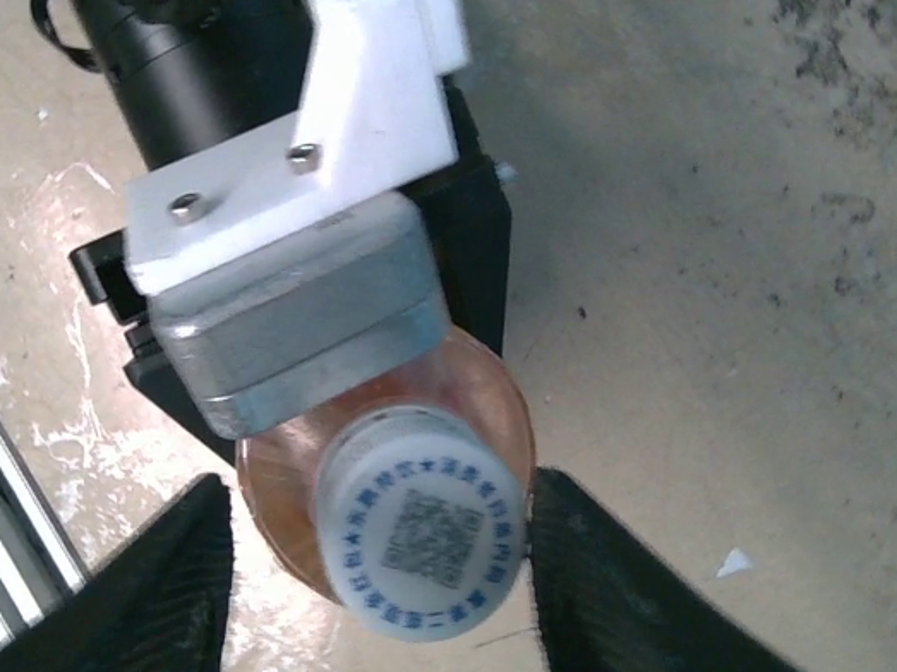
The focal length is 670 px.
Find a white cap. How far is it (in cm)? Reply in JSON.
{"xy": [419, 508], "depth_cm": 9.3}
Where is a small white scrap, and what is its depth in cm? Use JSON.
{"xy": [736, 563], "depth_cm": 26.8}
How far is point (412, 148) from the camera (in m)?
0.10
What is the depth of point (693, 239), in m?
0.27
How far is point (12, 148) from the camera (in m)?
0.30
